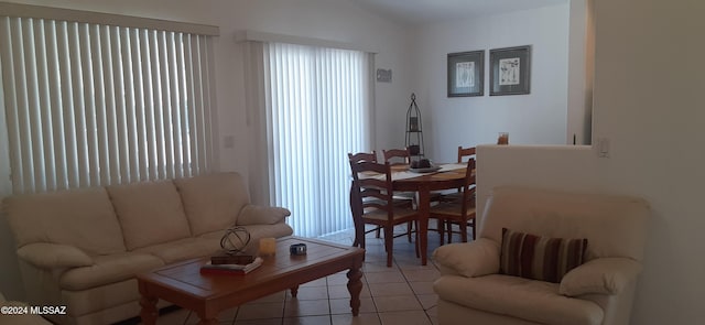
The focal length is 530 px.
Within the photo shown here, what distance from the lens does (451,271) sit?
9.41ft

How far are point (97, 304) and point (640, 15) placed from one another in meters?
3.42

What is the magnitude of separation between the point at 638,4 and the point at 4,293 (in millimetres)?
4216

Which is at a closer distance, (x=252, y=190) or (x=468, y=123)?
(x=252, y=190)

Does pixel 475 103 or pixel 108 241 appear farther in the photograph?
pixel 475 103

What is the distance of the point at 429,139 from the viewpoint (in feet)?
21.7

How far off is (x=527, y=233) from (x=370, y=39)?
11.9ft

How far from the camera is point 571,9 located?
4656 millimetres

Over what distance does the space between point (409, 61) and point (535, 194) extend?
12.6ft

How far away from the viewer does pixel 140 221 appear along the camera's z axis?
3.72m

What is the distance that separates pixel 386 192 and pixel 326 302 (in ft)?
4.00

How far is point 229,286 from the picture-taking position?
2.65 m

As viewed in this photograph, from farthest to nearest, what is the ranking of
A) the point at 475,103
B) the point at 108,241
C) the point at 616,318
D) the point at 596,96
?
the point at 475,103 → the point at 108,241 → the point at 596,96 → the point at 616,318

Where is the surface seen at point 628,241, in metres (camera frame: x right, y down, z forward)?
(1.40, 0.40, 2.68)

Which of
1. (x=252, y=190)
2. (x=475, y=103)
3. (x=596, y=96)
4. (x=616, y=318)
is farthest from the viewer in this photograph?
(x=475, y=103)

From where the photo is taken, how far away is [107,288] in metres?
3.11

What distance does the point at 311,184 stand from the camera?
5316mm

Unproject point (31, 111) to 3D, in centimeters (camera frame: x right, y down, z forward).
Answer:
(-214, -34, 352)

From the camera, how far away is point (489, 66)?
590 cm

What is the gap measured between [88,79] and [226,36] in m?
1.27

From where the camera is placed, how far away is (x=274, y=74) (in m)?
4.91

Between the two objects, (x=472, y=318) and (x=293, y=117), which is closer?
(x=472, y=318)

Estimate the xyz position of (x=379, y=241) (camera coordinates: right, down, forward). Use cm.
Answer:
(27, 78, 521)
